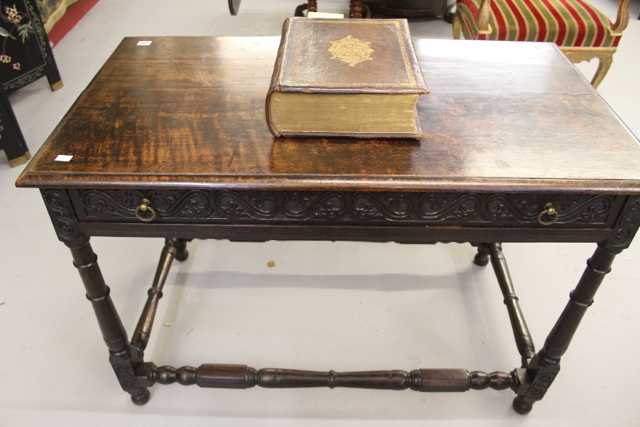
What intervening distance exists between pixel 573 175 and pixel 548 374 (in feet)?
2.44

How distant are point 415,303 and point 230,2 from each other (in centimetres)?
135

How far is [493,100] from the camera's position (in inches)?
56.6

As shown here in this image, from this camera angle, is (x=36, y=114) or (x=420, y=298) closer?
(x=420, y=298)

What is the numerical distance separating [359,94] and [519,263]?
1.42 metres

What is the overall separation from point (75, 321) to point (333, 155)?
135 cm

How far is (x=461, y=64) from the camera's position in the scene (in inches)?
63.1

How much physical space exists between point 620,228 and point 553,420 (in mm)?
789

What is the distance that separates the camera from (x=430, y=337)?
6.41ft

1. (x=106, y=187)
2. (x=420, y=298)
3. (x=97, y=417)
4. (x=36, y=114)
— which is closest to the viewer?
(x=106, y=187)

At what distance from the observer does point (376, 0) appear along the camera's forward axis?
4.34m

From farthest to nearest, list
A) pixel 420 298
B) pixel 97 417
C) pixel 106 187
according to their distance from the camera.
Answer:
pixel 420 298 → pixel 97 417 → pixel 106 187

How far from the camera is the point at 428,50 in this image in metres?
1.69

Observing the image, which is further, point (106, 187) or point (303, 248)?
point (303, 248)

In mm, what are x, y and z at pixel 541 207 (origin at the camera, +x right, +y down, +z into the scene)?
(522, -14, 1233)

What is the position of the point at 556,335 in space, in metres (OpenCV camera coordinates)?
(0.69, 0.36, 1.53)

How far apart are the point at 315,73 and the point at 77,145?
1.97 ft

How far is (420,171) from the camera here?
1181 millimetres

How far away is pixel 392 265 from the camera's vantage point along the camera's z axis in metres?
2.23

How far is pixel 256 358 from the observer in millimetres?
1880

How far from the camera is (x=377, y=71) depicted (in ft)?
4.18

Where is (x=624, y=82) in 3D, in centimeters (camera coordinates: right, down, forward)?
(208, -89, 358)

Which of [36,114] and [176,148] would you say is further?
[36,114]
